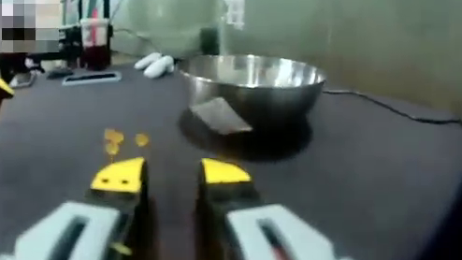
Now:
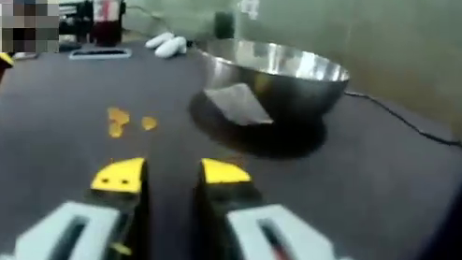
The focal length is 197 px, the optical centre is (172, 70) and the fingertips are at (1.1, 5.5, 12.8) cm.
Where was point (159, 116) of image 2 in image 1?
[150, 132]
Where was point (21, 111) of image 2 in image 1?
[22, 137]
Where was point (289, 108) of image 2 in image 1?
[265, 115]
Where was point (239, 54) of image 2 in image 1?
[220, 70]
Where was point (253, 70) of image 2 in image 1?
[232, 85]
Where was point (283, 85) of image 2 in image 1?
[260, 96]
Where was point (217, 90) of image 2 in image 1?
[200, 105]
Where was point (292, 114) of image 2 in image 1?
[269, 120]
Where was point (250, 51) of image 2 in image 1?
[230, 66]
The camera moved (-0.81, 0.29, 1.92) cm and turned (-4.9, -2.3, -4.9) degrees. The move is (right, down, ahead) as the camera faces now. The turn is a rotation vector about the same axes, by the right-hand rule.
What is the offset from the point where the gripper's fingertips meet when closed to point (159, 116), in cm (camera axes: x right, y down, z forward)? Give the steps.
Match in image 1: (150, 132)
Lens distortion: small
Without the rotation = (150, 132) rotated by (4.9, 2.3, 4.9) degrees = (154, 112)
Parallax in x = 154 - 159 = -5 px, too small to triangulate
Depth by eye ≈ 23.8 cm
Right of the camera ≈ -1.7 cm
Down from the camera ≈ 5.7 cm
From the fingertips = (right, down, depth) - fingertips = (-1.7, 5.7, 23.8) - (1.1, 5.5, 12.8) = (-2.8, 0.2, 11.0) cm
Would closing now pinch that exact spot? no
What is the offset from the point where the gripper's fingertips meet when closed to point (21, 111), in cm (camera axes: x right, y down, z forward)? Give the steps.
Match in image 1: (22, 137)
Lens distortion: too large to triangulate
Depth by eye ≈ 20.4 cm
Right of the camera ≈ -20.4 cm
Down from the camera ≈ 5.6 cm
From the fingertips = (right, down, depth) - fingertips = (-20.4, 5.6, 20.4) - (1.1, 5.5, 12.8) = (-21.5, 0.1, 7.6) cm
Would closing now pinch that exact spot? no
